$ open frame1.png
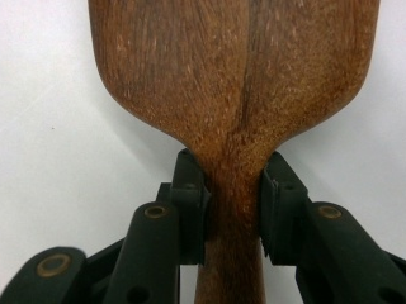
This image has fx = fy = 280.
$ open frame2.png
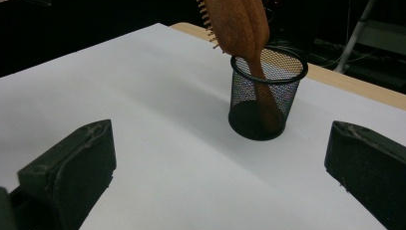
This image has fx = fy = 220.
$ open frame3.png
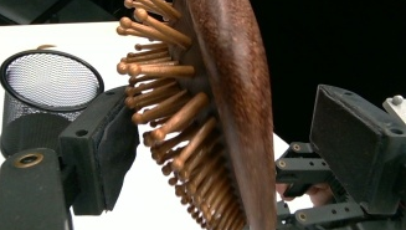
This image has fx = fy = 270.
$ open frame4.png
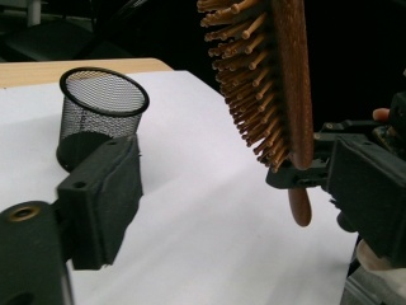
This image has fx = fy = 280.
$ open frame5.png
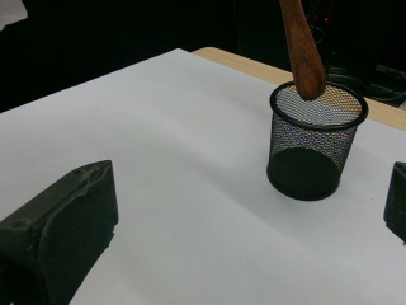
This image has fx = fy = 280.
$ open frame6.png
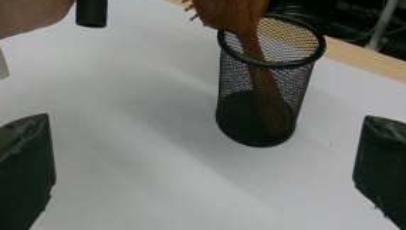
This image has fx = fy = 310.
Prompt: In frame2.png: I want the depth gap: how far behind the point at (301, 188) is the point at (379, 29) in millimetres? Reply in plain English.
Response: About 1065 millimetres.

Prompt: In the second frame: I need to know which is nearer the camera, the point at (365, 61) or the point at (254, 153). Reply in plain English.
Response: The point at (254, 153).

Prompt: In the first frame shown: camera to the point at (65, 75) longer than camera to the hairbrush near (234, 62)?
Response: yes

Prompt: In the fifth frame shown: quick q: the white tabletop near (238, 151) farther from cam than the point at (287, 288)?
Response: yes

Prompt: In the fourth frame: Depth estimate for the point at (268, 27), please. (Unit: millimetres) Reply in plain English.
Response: Around 117 millimetres.

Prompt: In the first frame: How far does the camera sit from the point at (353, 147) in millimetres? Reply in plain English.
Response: That's 110 millimetres.

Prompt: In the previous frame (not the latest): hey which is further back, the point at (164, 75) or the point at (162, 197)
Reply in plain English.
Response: Farther: the point at (164, 75)

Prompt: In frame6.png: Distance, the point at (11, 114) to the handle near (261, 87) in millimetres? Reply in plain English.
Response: Somewhere around 271 millimetres.

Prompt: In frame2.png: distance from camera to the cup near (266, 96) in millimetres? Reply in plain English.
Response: About 245 millimetres from the camera.

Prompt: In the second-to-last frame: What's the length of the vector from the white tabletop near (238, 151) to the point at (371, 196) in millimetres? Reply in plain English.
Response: Roughly 160 millimetres in a straight line.

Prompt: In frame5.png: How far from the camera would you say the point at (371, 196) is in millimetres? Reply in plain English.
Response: Looks like 282 millimetres.

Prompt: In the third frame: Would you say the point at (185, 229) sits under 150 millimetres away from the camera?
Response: no

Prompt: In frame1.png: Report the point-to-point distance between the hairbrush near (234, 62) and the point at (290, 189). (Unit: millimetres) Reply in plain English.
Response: Straight line: 33 millimetres.

